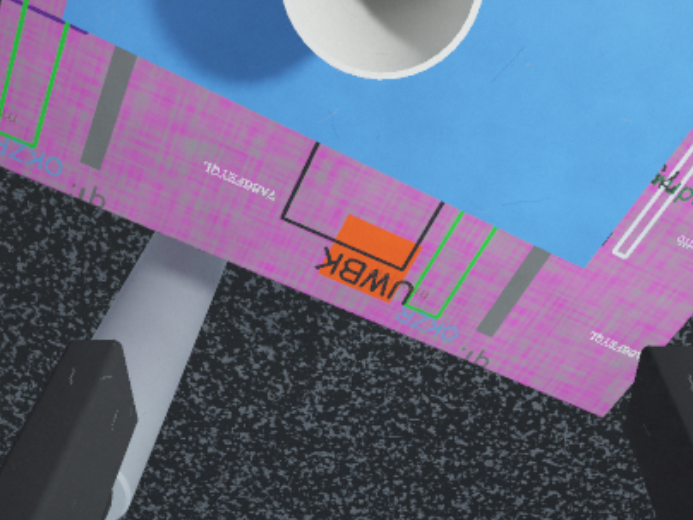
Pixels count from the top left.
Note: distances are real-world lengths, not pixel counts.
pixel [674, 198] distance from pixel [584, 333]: 0.111 m
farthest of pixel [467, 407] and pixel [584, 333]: Pixel [467, 407]
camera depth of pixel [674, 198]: 0.461 m
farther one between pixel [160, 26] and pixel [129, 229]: Pixel [129, 229]
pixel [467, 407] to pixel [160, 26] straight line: 1.301 m
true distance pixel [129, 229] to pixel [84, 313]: 0.229 m
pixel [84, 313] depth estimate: 1.552 m
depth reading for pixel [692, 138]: 0.440 m
